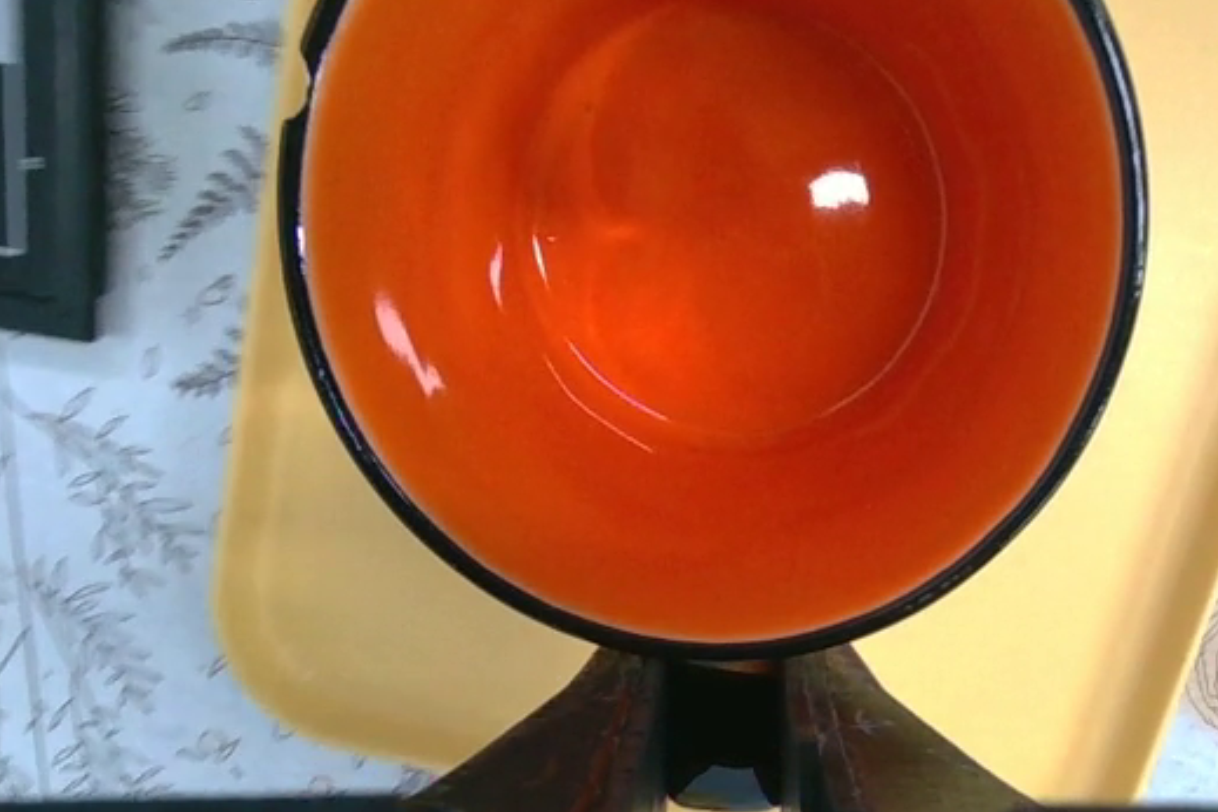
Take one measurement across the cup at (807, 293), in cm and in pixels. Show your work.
Real size: about 8.4 cm
Edge pixels: (306, 293), (1118, 293)
Size in the image = 1118 - 306 = 812 px
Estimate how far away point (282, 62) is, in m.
0.211
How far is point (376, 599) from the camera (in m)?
0.237
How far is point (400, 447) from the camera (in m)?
0.109
